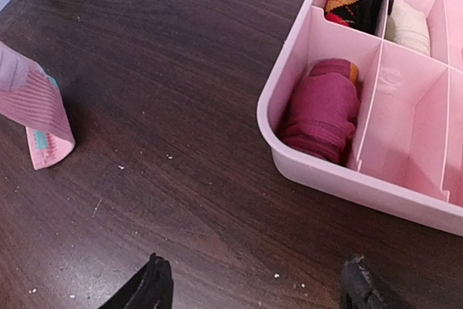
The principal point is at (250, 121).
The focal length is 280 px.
1. With axes x right, y down, z forward, give the vector in centimeters that goes from the camera to the pink sock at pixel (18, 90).
(-19.3, -2.6, 17.8)
